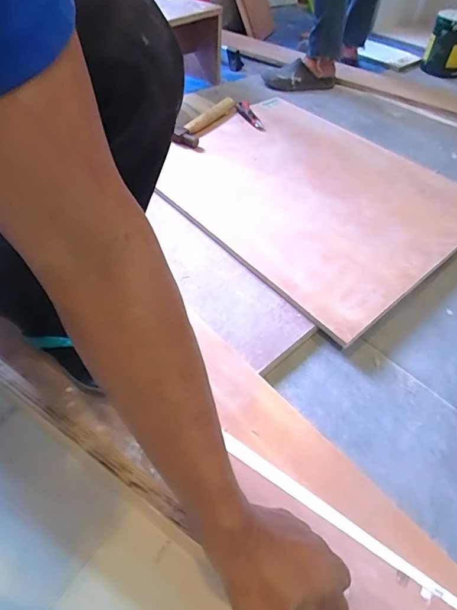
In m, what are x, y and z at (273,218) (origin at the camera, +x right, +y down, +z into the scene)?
(0.102, -0.197, 0.885)

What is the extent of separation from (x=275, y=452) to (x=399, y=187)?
2.312ft

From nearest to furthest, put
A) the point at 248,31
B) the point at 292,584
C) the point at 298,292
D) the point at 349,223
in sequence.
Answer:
the point at 292,584 < the point at 298,292 < the point at 349,223 < the point at 248,31

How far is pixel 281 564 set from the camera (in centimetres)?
32.5

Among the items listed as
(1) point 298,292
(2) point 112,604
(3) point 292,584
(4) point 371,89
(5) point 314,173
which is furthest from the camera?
(4) point 371,89

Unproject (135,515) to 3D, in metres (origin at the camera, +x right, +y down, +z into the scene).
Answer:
(-0.102, 0.229, 0.462)

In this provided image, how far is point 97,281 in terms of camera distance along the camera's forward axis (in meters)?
0.24

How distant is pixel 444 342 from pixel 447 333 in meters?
0.02

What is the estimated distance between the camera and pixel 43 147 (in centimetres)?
18.8

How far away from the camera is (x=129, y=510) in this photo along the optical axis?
0.46 m

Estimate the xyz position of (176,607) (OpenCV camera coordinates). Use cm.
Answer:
(-5.0, 29.3, 41.7)

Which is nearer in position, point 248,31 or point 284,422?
point 284,422

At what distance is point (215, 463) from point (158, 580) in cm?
21.3

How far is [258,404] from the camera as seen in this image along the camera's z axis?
55.4 centimetres

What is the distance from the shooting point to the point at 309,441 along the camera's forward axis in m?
0.52

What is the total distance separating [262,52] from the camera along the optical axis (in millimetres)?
1621

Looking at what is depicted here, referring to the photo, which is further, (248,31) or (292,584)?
(248,31)

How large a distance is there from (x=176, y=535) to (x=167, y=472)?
0.610ft

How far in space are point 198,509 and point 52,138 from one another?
0.28 meters

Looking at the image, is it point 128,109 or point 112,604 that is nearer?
point 128,109

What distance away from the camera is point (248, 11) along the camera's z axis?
1.74 metres

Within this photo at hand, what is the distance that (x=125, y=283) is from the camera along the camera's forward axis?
0.25m

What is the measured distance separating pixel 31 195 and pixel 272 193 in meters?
0.78
